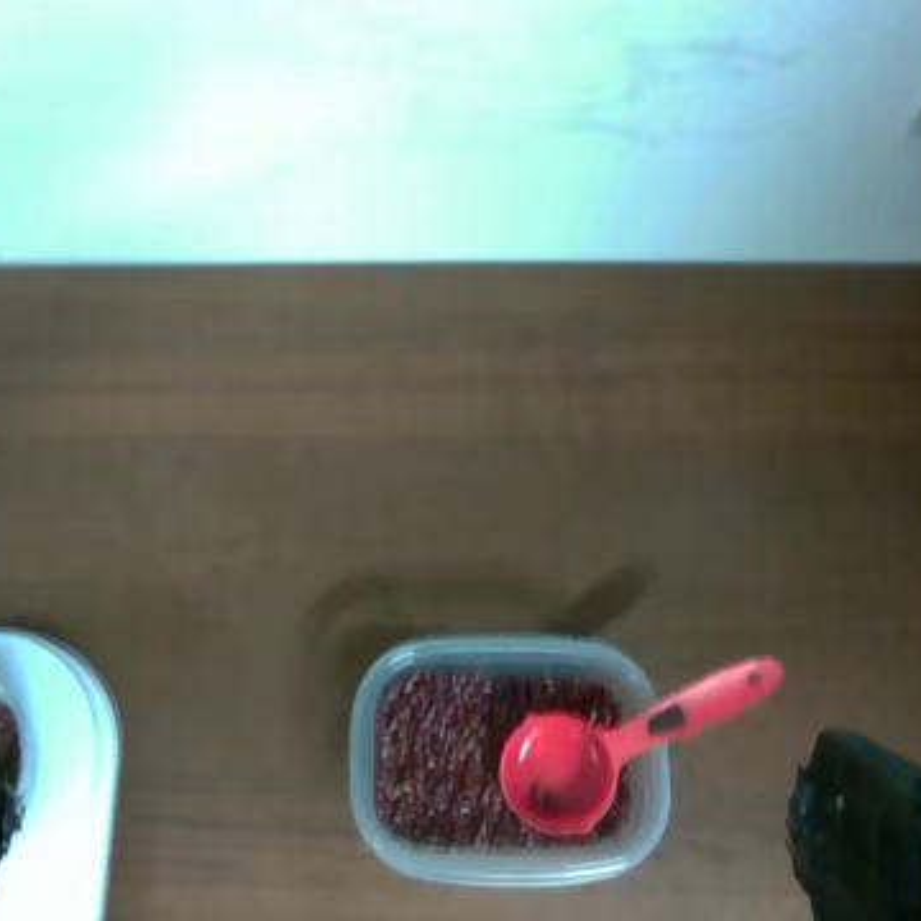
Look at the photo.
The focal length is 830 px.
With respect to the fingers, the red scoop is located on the right.
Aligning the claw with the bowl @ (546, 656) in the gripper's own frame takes 7.2 centimeters right and 21.4 centimeters down.
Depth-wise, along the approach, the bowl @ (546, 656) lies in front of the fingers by 29.5 centimeters.
